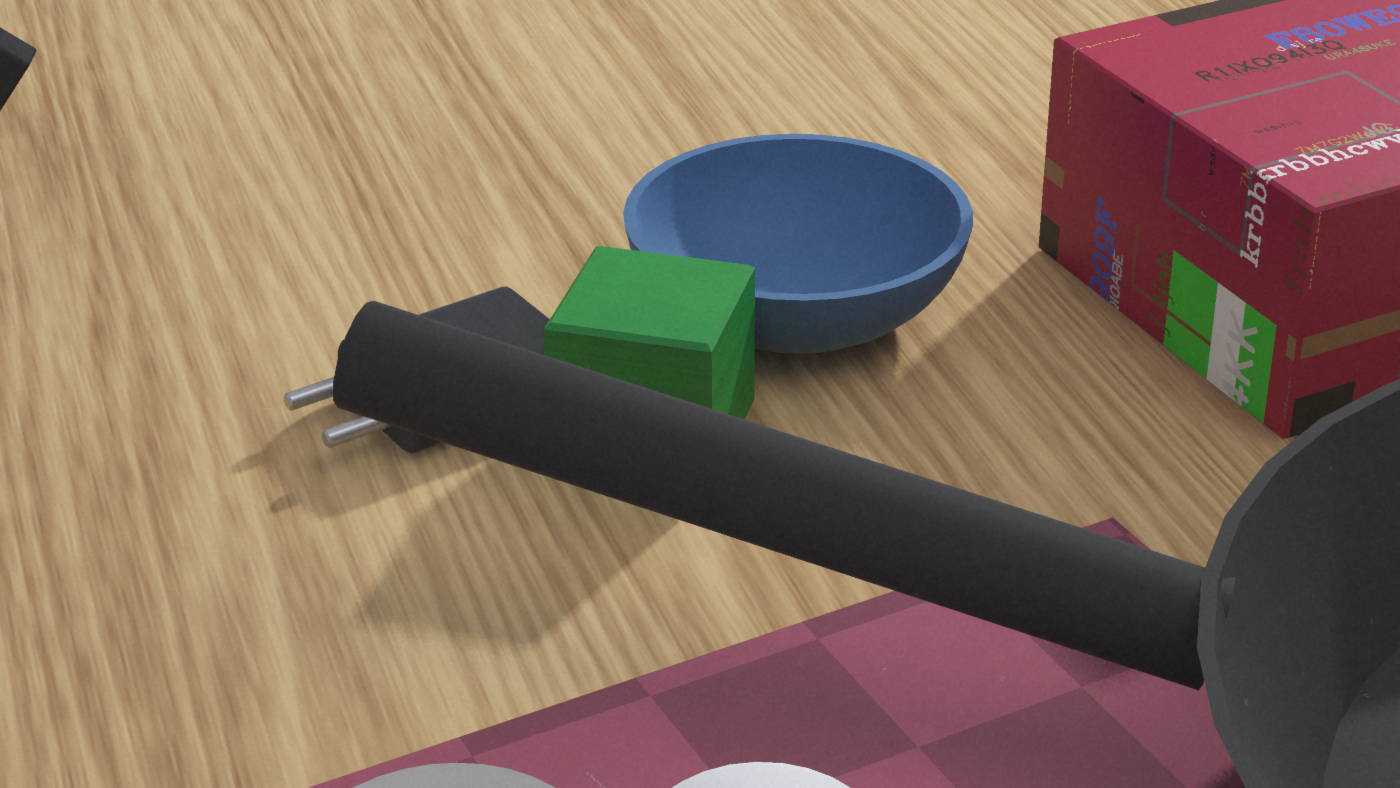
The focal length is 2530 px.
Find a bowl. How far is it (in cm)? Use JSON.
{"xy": [810, 231], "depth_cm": 65.4}
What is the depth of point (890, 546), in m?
0.465
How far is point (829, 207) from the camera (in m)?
0.654
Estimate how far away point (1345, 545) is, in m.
0.502
